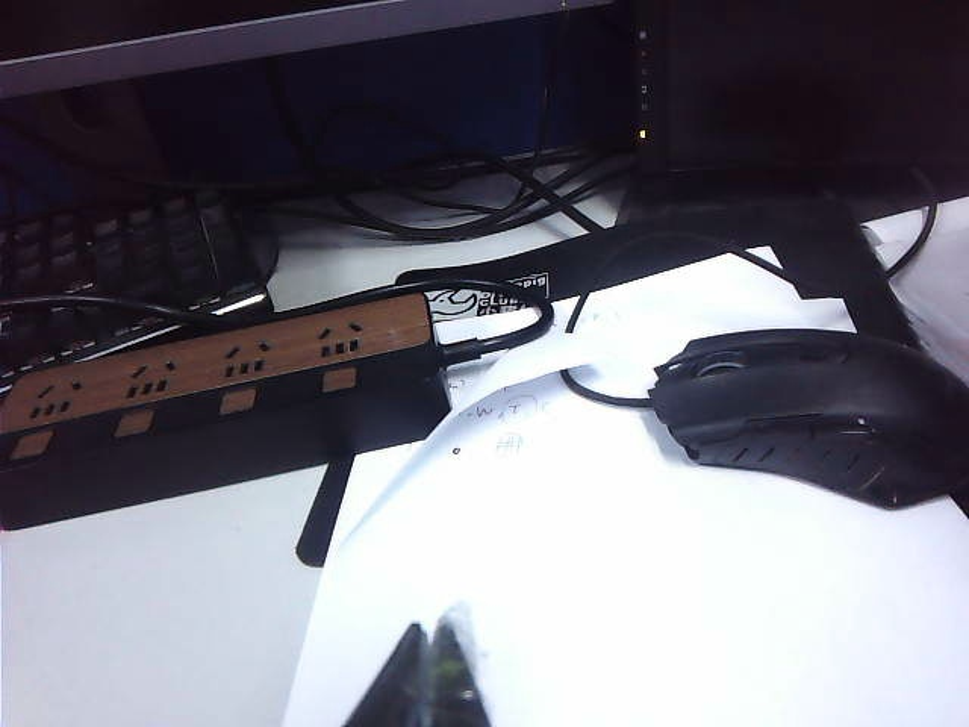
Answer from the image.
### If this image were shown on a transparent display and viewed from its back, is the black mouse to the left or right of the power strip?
left

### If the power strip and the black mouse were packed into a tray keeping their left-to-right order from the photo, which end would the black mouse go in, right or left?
right

